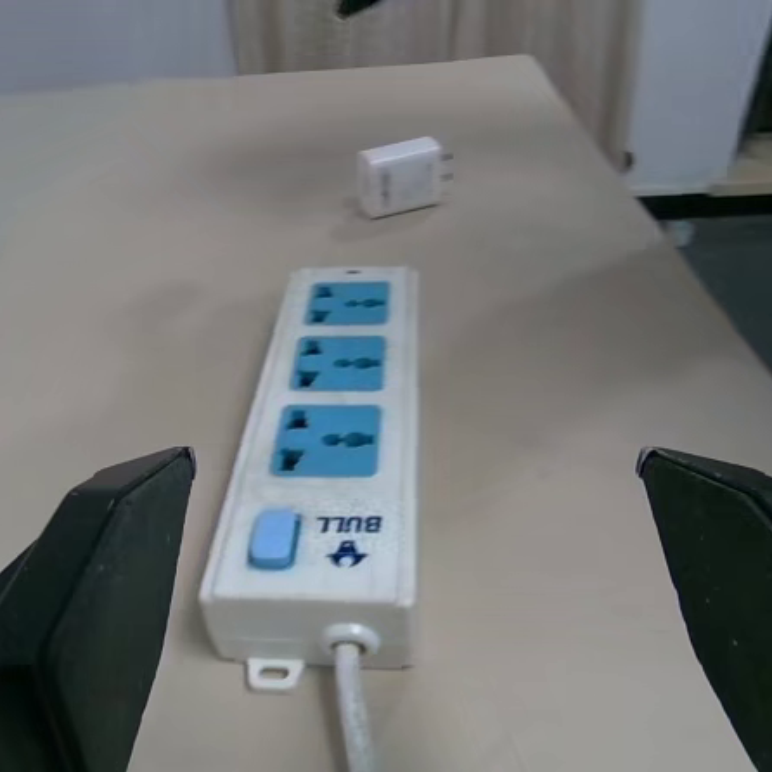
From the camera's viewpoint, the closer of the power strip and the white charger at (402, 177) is the power strip.
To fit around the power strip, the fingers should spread 50 millimetres.
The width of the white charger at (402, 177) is 51 millimetres.
